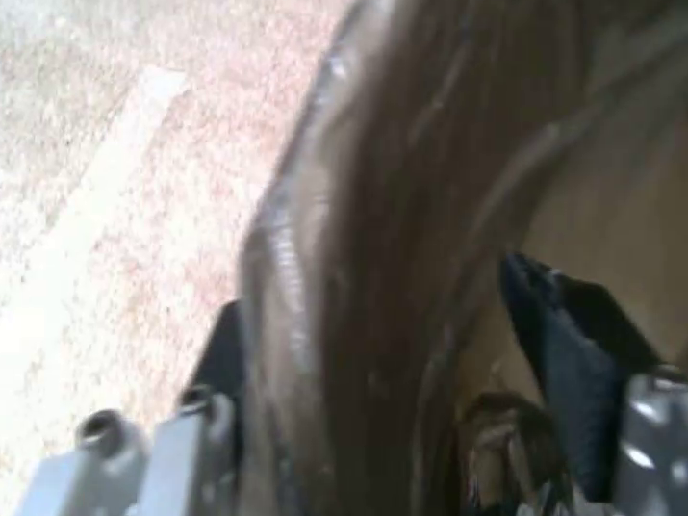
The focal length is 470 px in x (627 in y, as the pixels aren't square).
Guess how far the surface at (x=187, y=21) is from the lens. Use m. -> 0.499 m
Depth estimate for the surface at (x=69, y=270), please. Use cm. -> 43.4 cm
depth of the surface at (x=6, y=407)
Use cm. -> 40.5 cm
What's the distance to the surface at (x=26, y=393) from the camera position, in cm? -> 40.6 cm
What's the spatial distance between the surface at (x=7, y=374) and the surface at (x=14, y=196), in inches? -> 5.3 in
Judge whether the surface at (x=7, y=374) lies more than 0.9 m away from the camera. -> no
